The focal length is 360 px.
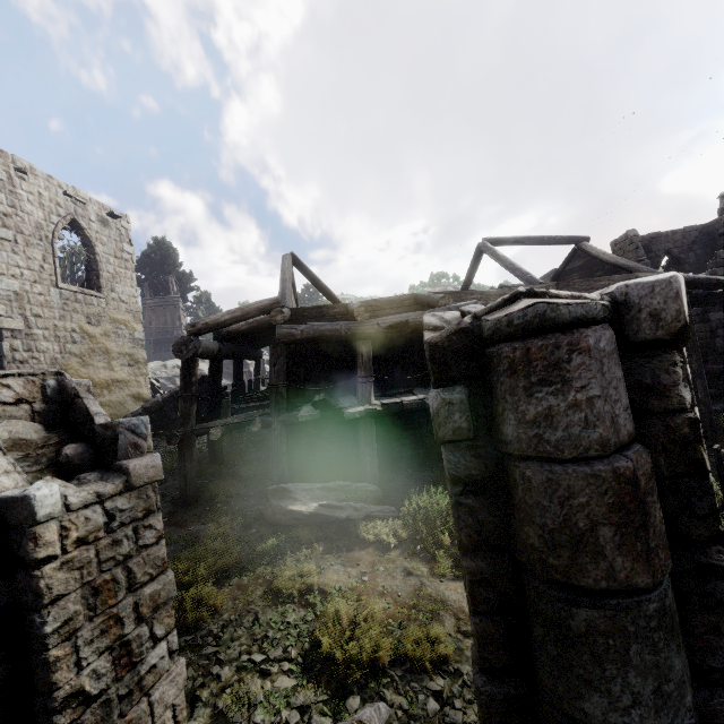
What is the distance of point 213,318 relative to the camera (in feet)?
30.9

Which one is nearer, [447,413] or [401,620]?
[447,413]

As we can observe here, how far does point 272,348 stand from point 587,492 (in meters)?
8.46

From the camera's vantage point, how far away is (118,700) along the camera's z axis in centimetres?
336

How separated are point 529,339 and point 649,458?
81 cm

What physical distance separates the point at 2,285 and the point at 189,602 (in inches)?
488

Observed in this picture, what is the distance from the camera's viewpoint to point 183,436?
29.8 ft

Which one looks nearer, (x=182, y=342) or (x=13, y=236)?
(x=182, y=342)

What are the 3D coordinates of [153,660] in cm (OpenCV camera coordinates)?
(-217, 309, 376)

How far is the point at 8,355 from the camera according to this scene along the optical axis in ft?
37.5

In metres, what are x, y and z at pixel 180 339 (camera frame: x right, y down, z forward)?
(-4.49, -0.55, 8.95)

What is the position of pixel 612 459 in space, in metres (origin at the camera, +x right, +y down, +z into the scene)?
(1.16, 0.45, 1.67)

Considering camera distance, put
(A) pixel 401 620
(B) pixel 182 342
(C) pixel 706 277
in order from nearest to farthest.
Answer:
1. (A) pixel 401 620
2. (B) pixel 182 342
3. (C) pixel 706 277

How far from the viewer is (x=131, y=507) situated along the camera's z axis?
3.81 m

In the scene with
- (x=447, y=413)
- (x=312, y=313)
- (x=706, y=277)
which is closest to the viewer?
(x=447, y=413)

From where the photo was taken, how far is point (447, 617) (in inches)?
213

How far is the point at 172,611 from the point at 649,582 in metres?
4.60

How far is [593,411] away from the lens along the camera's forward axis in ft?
5.53

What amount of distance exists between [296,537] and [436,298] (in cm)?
684

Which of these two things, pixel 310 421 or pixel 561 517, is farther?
pixel 310 421

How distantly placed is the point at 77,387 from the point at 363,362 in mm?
6244

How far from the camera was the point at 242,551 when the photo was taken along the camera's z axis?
23.3 ft

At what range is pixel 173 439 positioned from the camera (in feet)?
28.8
